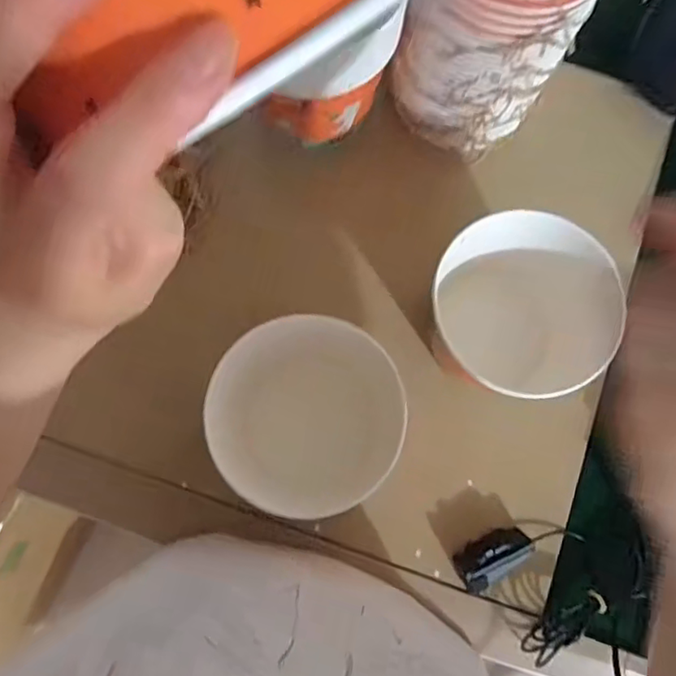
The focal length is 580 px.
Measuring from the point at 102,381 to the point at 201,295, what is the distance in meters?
0.14

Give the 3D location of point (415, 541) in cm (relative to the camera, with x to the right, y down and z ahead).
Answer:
(7.9, 20.8, 59.4)

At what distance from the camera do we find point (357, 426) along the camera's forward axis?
0.52 meters

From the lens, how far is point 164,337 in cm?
61.7

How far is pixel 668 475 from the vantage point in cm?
64.6

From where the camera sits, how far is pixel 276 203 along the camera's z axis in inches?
25.78

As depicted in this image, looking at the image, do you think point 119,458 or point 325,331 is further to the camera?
point 119,458

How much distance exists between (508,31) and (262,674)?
0.49 meters

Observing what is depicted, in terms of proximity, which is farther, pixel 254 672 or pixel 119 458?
pixel 119 458

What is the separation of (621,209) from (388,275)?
30.4cm

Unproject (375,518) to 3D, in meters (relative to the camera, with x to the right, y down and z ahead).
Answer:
(0.039, 0.187, 0.601)

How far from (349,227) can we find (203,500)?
13.59 inches

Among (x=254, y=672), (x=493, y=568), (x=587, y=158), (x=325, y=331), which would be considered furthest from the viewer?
(x=587, y=158)

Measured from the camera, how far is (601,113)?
0.76m

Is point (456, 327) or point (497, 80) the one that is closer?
point (497, 80)

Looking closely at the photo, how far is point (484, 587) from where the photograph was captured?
0.56 m

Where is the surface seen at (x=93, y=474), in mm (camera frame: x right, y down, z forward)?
(-237, 132, 562)

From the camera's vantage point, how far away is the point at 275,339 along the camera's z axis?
487 mm

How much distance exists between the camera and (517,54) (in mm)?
496

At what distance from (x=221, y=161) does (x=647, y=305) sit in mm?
517

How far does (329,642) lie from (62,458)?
0.34 m

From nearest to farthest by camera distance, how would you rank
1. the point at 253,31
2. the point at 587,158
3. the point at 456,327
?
the point at 253,31, the point at 456,327, the point at 587,158

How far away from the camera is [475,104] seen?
22.39 inches
